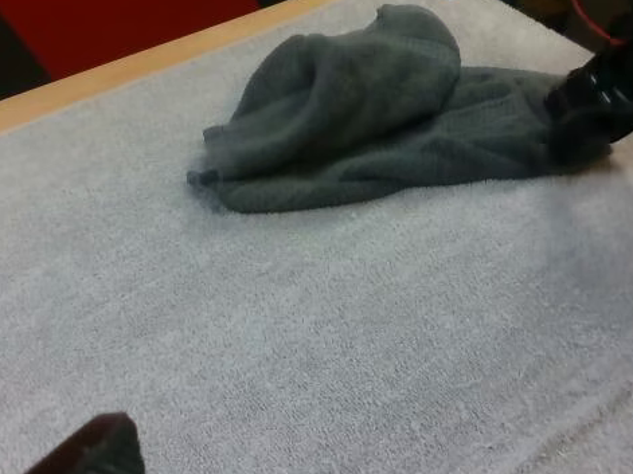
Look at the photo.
Which one is more in the foreground, pixel (164, 32) or pixel (563, 270)?
a. pixel (164, 32)
b. pixel (563, 270)
=> b. pixel (563, 270)
Is pixel (364, 43) at a shallower depth than pixel (382, 359)?
a. Yes
b. No
=> b. No
Camera-to-pixel (370, 149) range?
a. 110 cm
b. 57 cm
c. 29 cm
=> b. 57 cm
dist pixel (563, 270) to pixel (394, 116)?
a. 4 cm
b. 8 cm
c. 16 cm
d. 30 cm
=> c. 16 cm
distance from camera to pixel (394, 116)?
a. 81 cm
b. 115 cm
c. 57 cm
=> c. 57 cm
Depth estimate for pixel (554, 245), please.
a. 105 cm
b. 208 cm
c. 27 cm
d. 53 cm
=> d. 53 cm
